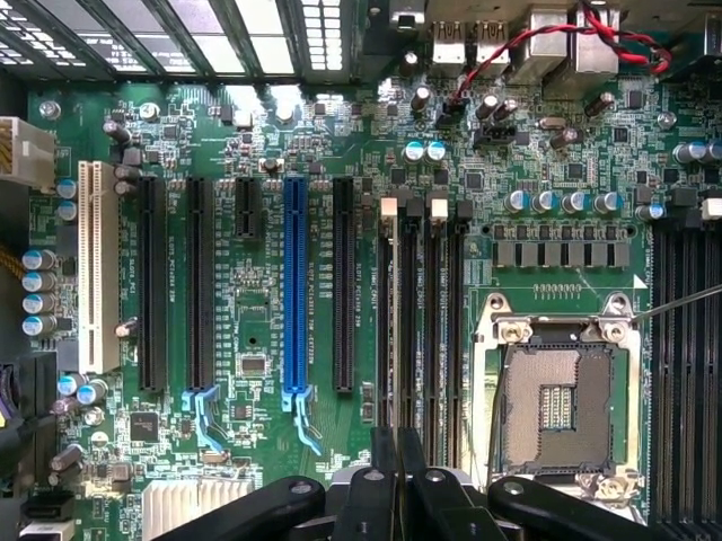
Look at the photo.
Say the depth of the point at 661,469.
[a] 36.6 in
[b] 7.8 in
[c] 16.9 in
[b]
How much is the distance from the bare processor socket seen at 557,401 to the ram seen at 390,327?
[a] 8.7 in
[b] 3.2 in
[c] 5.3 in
[b]
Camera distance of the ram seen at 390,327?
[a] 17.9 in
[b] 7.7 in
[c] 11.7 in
[b]
